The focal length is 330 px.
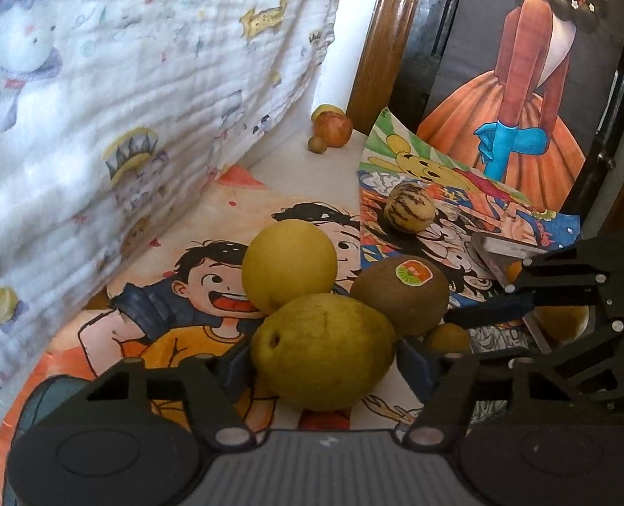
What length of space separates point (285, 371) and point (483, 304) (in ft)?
0.445

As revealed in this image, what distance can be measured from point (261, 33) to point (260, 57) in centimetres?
1.9

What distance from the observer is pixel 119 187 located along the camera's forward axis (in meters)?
0.118

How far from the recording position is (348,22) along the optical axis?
51.1 centimetres

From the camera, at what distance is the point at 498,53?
25.78 inches

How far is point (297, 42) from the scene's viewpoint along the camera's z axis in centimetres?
30.0

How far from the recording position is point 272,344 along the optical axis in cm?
12.5

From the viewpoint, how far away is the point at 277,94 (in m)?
0.306

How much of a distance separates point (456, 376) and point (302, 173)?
34.7cm

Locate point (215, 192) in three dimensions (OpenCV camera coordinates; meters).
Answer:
(-0.083, -0.052, 0.274)

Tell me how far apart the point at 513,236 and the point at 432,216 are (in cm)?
17.2

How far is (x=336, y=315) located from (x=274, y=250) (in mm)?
57

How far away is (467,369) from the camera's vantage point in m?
0.088

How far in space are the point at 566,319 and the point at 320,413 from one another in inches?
8.55

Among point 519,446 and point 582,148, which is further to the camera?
point 582,148

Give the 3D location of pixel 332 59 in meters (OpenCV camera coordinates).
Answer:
(0.035, -0.373, 0.558)

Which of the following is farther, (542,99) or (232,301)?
(542,99)

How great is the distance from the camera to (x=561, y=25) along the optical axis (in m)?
0.559

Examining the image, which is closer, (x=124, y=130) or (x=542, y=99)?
(x=124, y=130)

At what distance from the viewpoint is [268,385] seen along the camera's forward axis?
0.415 ft

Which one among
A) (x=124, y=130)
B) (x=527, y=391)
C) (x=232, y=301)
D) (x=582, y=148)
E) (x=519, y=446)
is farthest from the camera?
(x=582, y=148)

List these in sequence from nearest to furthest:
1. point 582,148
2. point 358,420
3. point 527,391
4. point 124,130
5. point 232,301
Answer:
point 527,391 < point 124,130 < point 358,420 < point 232,301 < point 582,148

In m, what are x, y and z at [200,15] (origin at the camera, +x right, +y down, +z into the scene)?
(-0.054, -0.113, 0.120)
